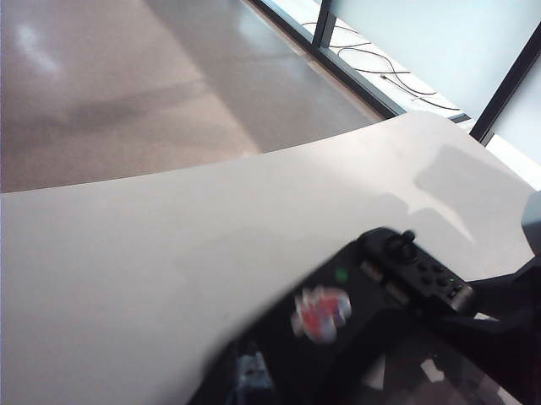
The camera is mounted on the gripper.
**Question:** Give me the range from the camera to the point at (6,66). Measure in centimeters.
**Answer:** Approximately 160.9 cm.

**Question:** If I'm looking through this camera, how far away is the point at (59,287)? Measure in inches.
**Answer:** Roughly 11.3 in.

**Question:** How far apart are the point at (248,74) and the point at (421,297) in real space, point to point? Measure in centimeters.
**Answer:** It comes to 179.0 cm.

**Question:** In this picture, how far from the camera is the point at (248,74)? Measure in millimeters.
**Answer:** It's 1922 mm away.

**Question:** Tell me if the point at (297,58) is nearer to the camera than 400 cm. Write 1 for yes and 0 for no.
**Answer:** 1

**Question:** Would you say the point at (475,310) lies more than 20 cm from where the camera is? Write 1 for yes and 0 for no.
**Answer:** 1

